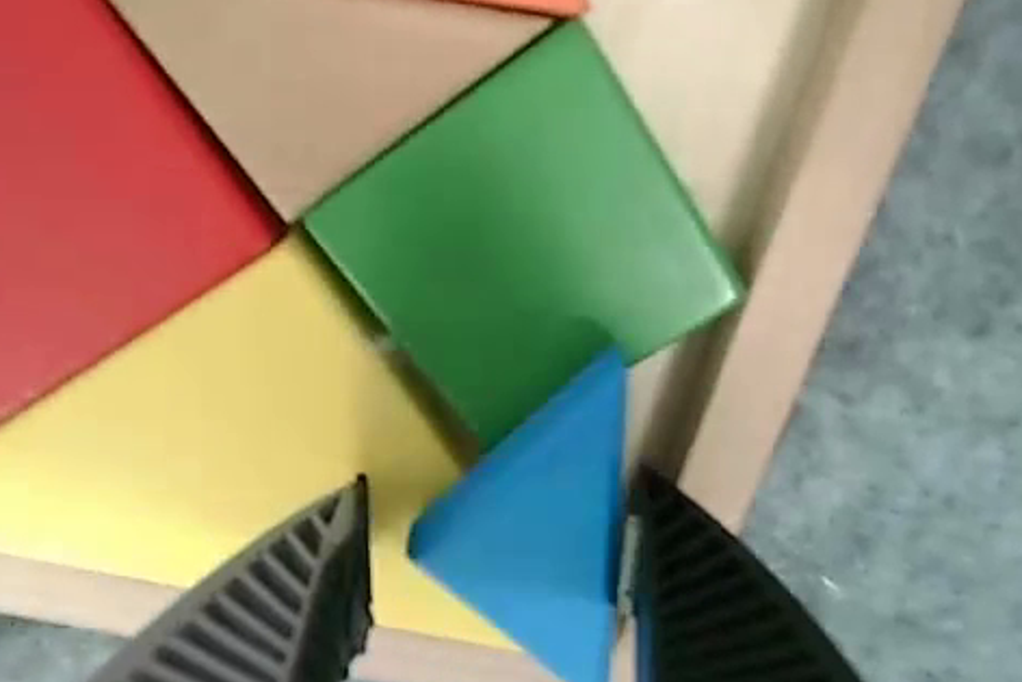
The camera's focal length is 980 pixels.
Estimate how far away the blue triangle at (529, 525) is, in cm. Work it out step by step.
Actual size: about 2.2 cm
Edge pixels: (418, 518), (619, 531)
Apparent size = sqrt((619 - 418)^2 + (531 - 518)^2) = 201 px
Distance = focal length * actual size / apparent size = 980 * 2.2 / 201 = 10.7 cm
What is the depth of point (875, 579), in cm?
12.8
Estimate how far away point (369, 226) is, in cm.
9.7
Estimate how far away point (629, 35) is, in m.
0.092
